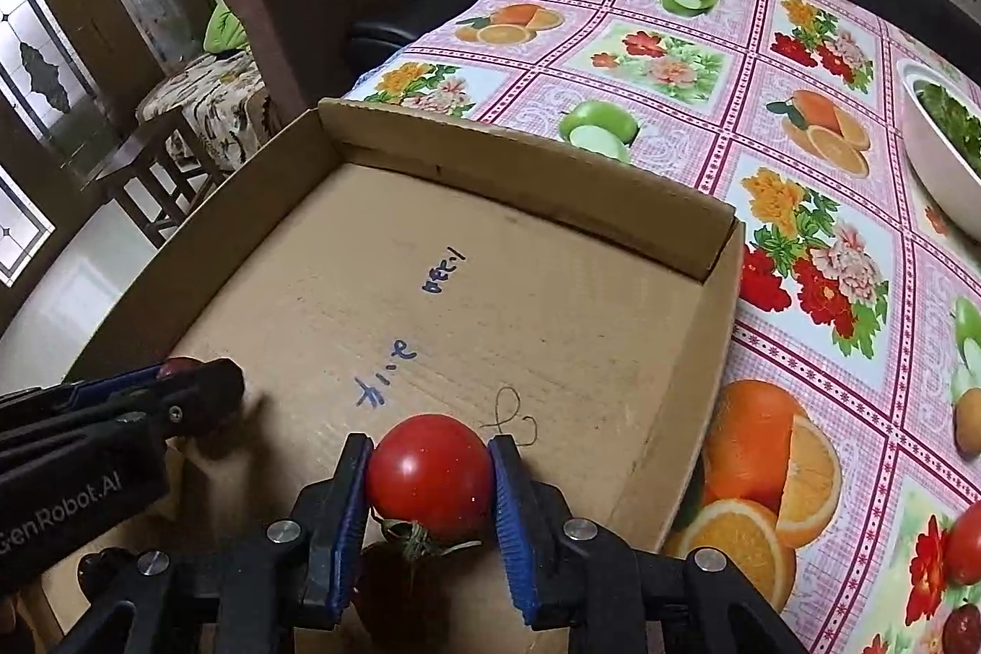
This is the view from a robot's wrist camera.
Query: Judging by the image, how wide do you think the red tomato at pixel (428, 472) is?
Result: Probably around 3.1 centimeters.
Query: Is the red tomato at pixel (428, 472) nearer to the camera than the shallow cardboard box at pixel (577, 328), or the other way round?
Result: The red tomato is nearer the lens.
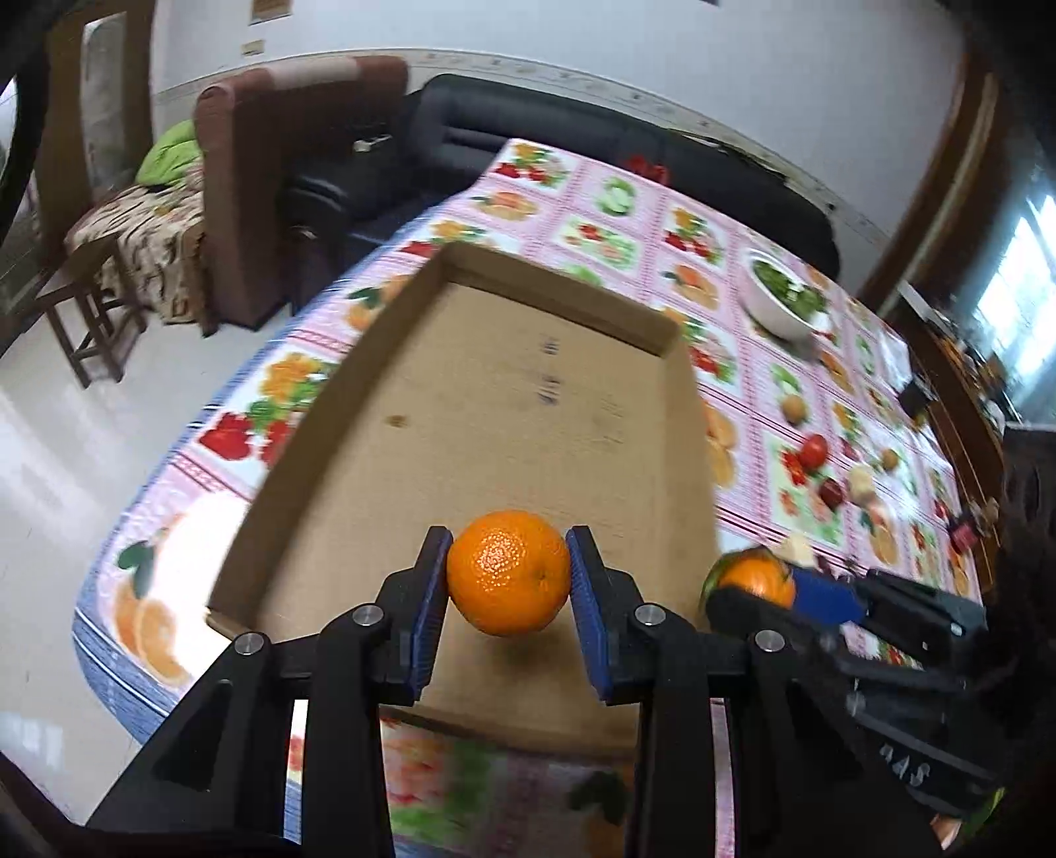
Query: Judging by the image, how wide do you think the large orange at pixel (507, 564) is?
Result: Probably around 3.3 centimeters.
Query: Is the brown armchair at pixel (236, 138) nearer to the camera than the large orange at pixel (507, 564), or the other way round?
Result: The large orange is nearer the lens.
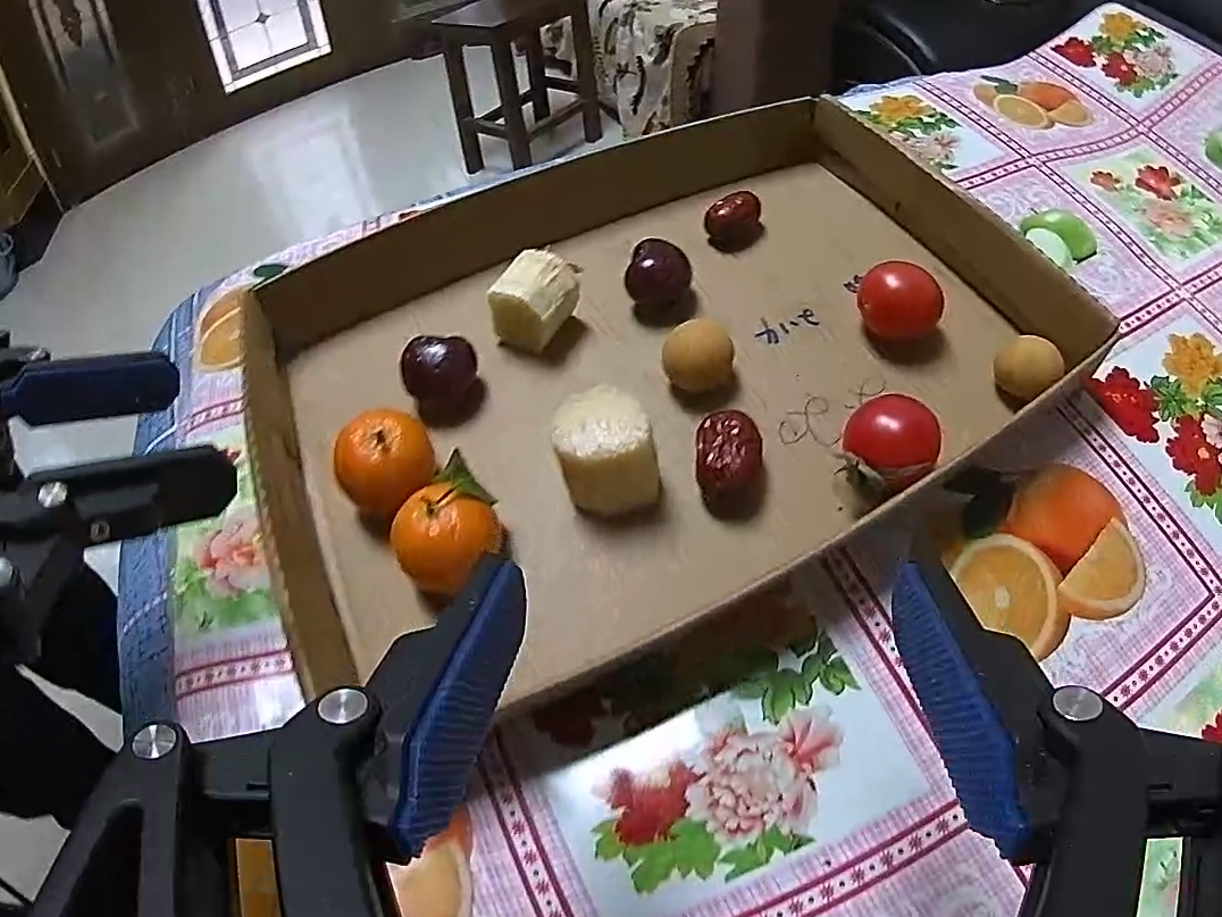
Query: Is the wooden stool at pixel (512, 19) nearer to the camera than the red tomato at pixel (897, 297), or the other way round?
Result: The red tomato is nearer the lens.
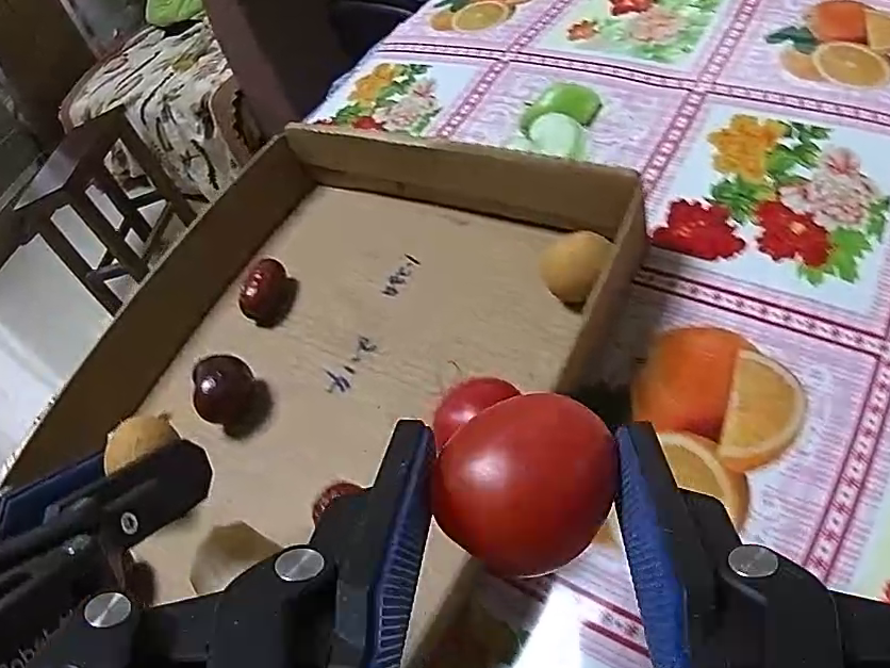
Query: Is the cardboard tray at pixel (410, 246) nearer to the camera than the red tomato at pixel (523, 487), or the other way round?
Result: The red tomato is nearer the lens.
